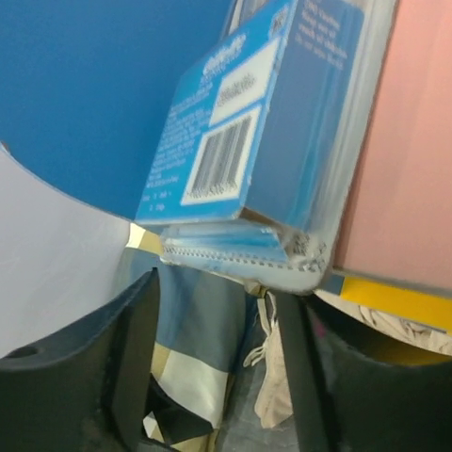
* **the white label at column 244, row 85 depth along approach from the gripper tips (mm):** 16
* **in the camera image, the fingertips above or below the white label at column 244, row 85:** below
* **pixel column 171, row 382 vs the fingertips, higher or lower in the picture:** lower
